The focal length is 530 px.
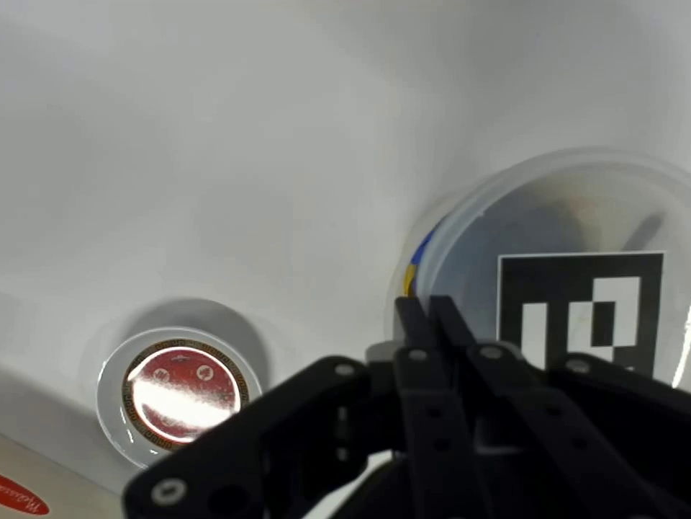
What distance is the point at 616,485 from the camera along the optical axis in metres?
0.077

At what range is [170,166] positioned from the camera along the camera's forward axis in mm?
254

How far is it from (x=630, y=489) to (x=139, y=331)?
247 millimetres

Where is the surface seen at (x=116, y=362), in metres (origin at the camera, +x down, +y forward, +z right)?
(0.054, 0.271, -0.119)

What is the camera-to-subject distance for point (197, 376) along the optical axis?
275mm

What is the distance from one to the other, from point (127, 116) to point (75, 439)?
17.9cm

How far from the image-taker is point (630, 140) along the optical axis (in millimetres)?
256

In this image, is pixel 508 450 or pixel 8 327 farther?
pixel 8 327

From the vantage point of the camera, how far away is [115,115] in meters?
0.248

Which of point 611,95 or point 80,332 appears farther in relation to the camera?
point 80,332

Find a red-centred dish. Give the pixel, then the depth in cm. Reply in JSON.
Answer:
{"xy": [111, 383], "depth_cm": 27.3}

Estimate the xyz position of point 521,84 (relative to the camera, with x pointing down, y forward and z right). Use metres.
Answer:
(-0.081, 0.248, 0.081)

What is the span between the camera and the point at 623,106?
25.2cm

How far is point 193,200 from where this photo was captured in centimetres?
25.8

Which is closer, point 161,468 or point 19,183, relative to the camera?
point 161,468

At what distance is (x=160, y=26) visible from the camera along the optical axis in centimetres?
23.8

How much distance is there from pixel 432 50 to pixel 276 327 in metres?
0.155

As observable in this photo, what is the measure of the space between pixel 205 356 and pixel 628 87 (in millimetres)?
243
